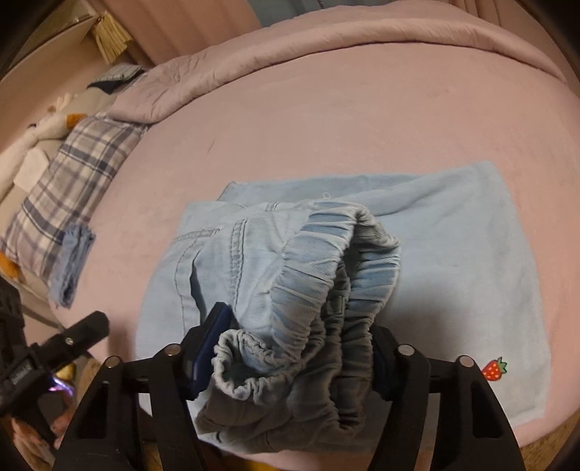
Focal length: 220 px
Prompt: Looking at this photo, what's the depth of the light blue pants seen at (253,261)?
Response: Roughly 3.6 in

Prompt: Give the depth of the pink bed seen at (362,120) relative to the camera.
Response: Roughly 7.9 in

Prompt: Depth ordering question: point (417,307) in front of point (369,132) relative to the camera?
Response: Yes

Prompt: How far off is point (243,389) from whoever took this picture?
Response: Roughly 2.6 in

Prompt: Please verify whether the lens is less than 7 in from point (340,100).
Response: No

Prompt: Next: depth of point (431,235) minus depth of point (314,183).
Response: Roughly -1.4 in

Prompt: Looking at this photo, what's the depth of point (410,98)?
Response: Roughly 7.6 in

